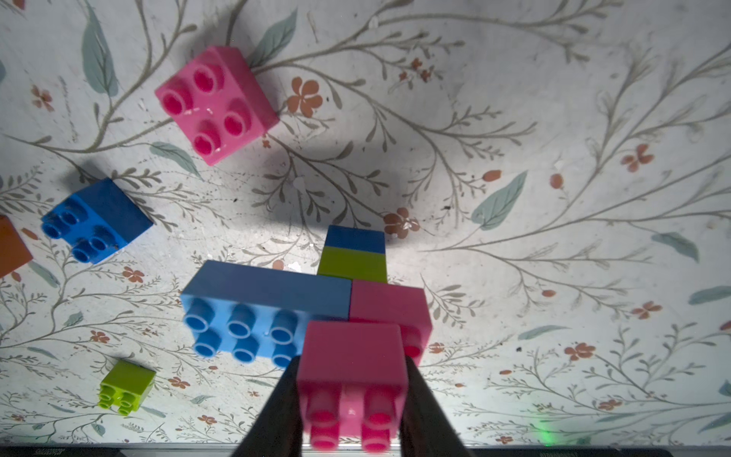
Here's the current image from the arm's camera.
### Which is closer to the camera if you compare the surface at column 468, row 219 and the surface at column 289, row 292?
It looks like the surface at column 289, row 292 is nearer.

### Which is closer to the camera if you compare the surface at column 590, row 313 and the surface at column 342, row 97?
It looks like the surface at column 342, row 97 is nearer.

### Which is closer to the camera if you compare the surface at column 638, row 309 and the surface at column 423, row 211?
It looks like the surface at column 423, row 211 is nearer.

### Quick sanity check: the surface at column 179, row 195 more than 230 mm out from the camera?
No.

### How much is the distance from the surface at column 638, row 309 to the surface at column 179, row 195, in millimetres?
roughly 282 mm

### So how far is the surface at column 468, row 219 from the surface at column 342, row 97, in millimetres?
Roughly 86 mm in a straight line.

